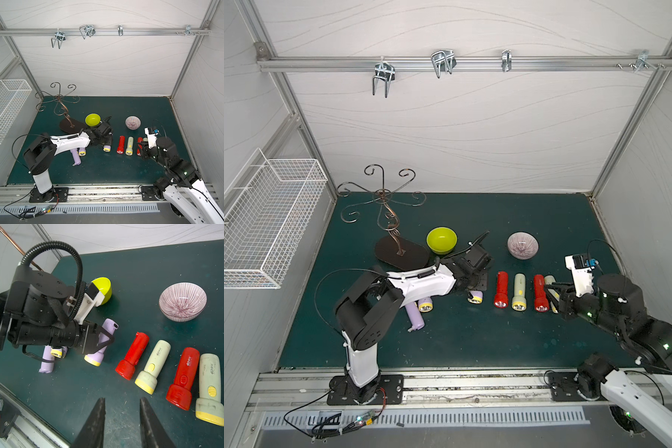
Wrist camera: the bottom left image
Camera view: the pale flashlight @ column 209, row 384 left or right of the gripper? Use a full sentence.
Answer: To line up with the pale flashlight @ column 209, row 384, the gripper must shift right.
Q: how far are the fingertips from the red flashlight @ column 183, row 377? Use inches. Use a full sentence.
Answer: Measured from the fingertips, the red flashlight @ column 183, row 377 is 8.5 in away.
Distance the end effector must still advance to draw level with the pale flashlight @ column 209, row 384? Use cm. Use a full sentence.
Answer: The along-axis distance from the fingertips to the pale flashlight @ column 209, row 384 works out to 11.4 cm.
